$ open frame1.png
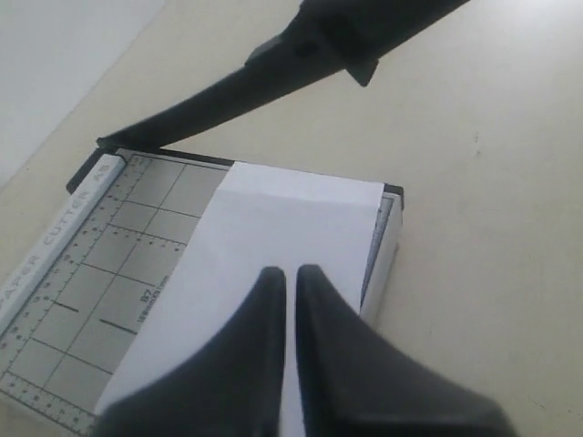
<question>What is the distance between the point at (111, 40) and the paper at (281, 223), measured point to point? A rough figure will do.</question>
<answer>About 35 cm</answer>
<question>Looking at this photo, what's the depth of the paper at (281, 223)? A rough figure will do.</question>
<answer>About 27 cm</answer>
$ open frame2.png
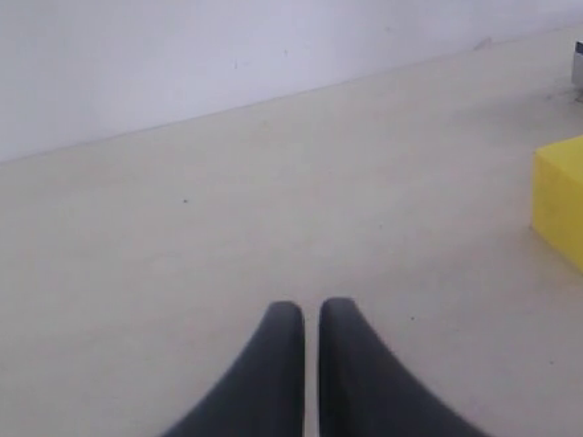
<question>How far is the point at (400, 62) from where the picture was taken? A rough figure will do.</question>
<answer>About 70 cm</answer>
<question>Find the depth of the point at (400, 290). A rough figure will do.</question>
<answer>About 40 cm</answer>
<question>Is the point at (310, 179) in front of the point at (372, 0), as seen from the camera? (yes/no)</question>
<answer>Yes</answer>
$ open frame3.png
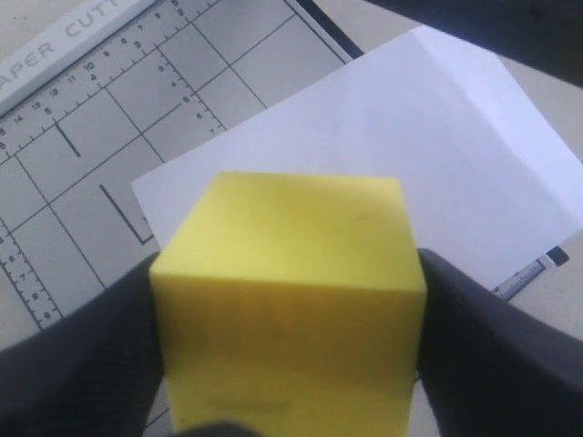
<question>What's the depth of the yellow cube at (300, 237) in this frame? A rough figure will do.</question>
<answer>About 11 cm</answer>
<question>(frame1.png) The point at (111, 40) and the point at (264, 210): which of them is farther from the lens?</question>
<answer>The point at (111, 40)</answer>
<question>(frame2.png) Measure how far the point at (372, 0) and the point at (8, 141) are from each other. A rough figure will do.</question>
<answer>About 40 cm</answer>
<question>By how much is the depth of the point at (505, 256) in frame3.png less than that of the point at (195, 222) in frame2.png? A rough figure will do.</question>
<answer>33 cm</answer>
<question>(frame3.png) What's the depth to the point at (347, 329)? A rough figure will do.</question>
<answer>About 10 cm</answer>
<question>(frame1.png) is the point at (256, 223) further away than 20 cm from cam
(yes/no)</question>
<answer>Yes</answer>
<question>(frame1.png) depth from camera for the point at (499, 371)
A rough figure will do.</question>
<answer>About 23 cm</answer>
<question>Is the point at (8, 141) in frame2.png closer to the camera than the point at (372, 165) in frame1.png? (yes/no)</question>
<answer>No</answer>
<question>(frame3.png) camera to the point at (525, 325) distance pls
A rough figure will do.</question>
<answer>About 8 cm</answer>
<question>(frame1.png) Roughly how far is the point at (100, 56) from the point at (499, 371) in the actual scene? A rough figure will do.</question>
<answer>About 47 cm</answer>
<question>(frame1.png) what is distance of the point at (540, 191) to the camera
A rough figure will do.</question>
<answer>About 29 cm</answer>
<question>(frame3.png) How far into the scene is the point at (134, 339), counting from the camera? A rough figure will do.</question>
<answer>About 9 cm</answer>
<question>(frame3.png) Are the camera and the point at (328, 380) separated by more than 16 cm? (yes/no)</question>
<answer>No</answer>
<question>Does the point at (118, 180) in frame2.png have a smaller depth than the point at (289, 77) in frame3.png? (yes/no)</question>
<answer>No</answer>
